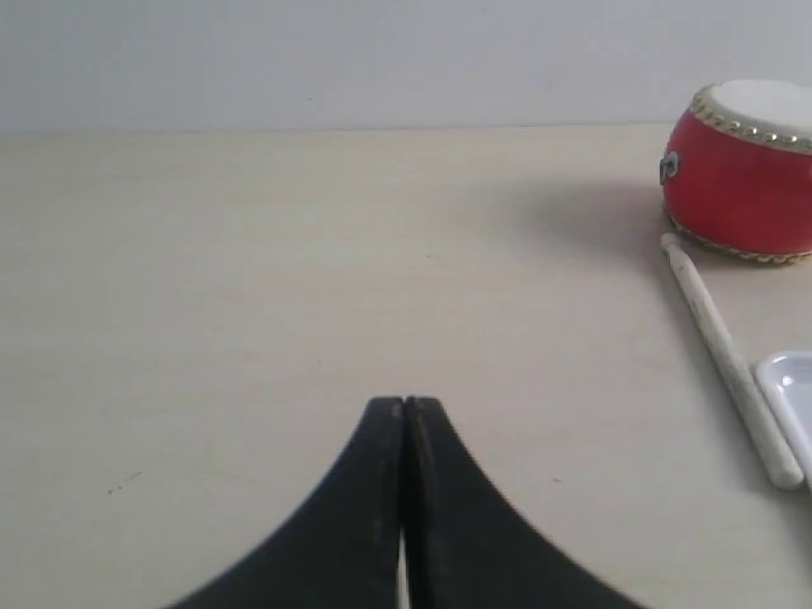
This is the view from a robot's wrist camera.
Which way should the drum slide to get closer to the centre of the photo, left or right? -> left
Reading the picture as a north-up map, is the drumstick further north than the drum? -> no
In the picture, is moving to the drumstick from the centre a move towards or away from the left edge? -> away from
